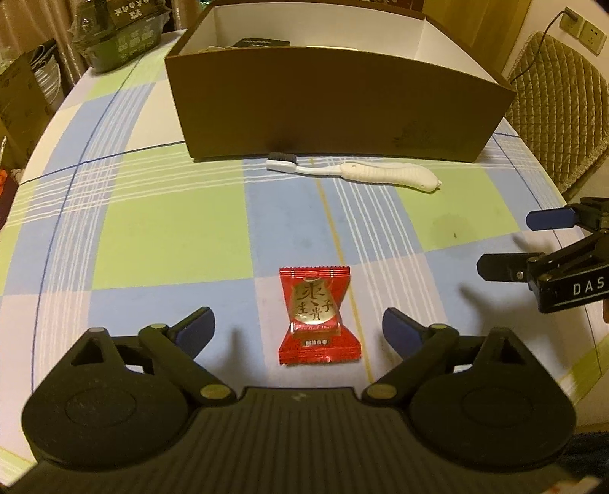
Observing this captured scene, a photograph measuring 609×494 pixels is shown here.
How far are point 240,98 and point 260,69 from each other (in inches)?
1.29

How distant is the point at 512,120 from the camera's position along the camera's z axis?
681mm

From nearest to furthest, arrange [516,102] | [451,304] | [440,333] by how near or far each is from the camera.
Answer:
[440,333]
[451,304]
[516,102]

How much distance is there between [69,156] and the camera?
28.1 centimetres

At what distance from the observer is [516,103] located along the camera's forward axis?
0.64 meters

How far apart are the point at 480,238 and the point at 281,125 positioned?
22.9 centimetres

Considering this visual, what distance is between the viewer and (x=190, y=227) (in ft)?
0.78

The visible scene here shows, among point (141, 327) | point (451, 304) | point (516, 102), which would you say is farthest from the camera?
point (516, 102)

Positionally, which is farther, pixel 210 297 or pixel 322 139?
pixel 322 139

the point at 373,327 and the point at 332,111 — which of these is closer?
the point at 373,327

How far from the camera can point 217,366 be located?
0.18m

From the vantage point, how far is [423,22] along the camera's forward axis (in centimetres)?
33.1

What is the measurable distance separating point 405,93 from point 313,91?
3.37 inches

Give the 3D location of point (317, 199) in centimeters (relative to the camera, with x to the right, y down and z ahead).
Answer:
(1.7, -3.9, 26.0)

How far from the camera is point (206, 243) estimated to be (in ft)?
0.76

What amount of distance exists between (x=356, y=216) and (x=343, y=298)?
0.08 metres

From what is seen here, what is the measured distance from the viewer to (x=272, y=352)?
18.9 cm

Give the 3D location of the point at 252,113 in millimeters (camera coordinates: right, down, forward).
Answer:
(-42, -116, 235)

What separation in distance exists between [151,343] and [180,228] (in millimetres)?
172

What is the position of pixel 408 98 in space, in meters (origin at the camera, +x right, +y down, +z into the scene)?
(0.102, -0.134, 0.227)

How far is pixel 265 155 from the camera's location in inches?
11.30

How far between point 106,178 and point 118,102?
6.84 inches

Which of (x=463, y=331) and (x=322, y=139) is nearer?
(x=463, y=331)
